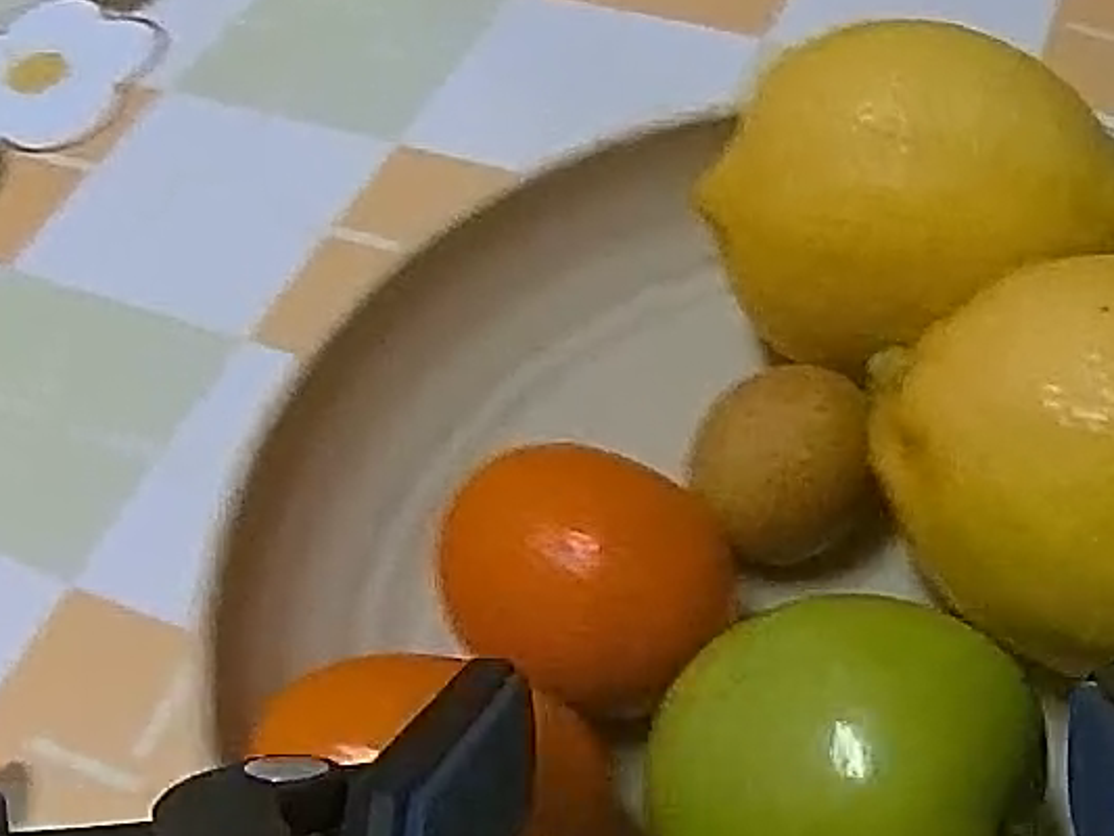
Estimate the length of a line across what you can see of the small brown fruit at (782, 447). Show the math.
Actual size ≈ 2.6 cm
Edge pixels: (738, 383), (844, 538)
Apparent size = √((844 - 738)² + (538 - 383)²) = 188 px
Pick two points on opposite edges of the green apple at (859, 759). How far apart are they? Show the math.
Actual size ≈ 4.4 cm
Edge pixels: (651, 827), (1035, 702)
Apparent size = √((1035 - 651)² + (827 - 702)²) = 404 px
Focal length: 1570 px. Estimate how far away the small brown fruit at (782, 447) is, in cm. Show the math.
Distance from the camera = focal length · actual size / apparent size = 1570 · 2.6 / 188 = 21.7 cm
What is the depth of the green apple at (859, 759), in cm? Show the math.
Distance from the camera = focal length · actual size / apparent size = 1570 · 4.4 / 404 = 17.1 cm
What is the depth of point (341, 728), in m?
0.164
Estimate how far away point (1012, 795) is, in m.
0.164
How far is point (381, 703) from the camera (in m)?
0.167
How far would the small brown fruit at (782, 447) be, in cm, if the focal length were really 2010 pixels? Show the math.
Distance from the camera = focal length · actual size / apparent size = 2010 · 2.6 / 188 = 27.8 cm
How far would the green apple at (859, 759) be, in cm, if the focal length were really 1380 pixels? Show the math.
Distance from the camera = focal length · actual size / apparent size = 1380 · 4.4 / 404 = 15.0 cm
